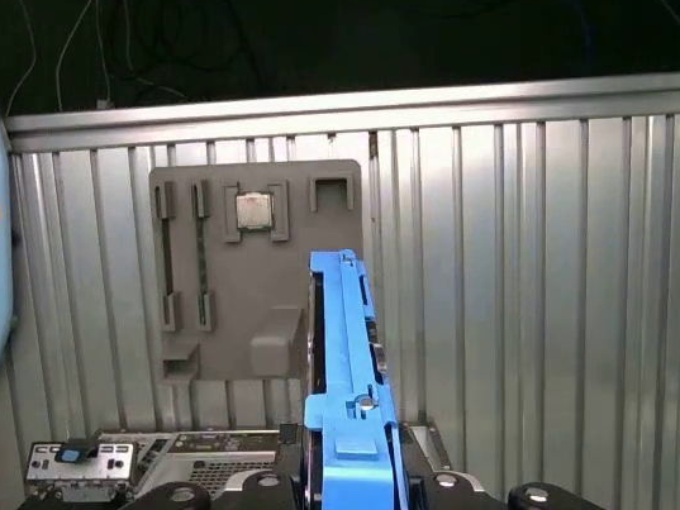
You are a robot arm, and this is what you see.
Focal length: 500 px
[request] Say the depth of the grey fixture tray at (248, 273). A rough figure will do. Reply in plain English.
[reply] The scene depth at the grey fixture tray at (248, 273) is 50 cm.
[request] Which is closer to where the photo was taken from, the point at (201, 44) or the point at (519, 433)? Reply in plain English.
[reply] Comparing how far the point at (201, 44) and the point at (519, 433) are from the camera, the nearer is the point at (519, 433).
[request] Tell which is farther away: the point at (629, 5) or the point at (662, 339). Reply in plain English.
[reply] Between the point at (662, 339) and the point at (629, 5), the one that lies farther from the camera is the point at (629, 5).
[request] I want to know how far the point at (74, 251) is from the camera. A rough figure will do. Reply in plain English.
[reply] The distance between the camera and the point at (74, 251) comes out to 50 cm.
[request] I'm wondering how far the point at (662, 339) is from the grey fixture tray at (248, 273). A rough figure will do. Reply in plain English.
[reply] The real-world distance between the grey fixture tray at (248, 273) and the point at (662, 339) is approximately 42 cm.
[request] What's the z-distance of the point at (138, 389) from the camera? A rough figure will do. Reply in plain English.
[reply] Along the camera's viewing axis, the point at (138, 389) is 52 cm out.
[request] Give me the depth of the point at (47, 296). A rough figure will do. Reply in plain English.
[reply] The point at (47, 296) lies at roughly 51 cm from the camera.
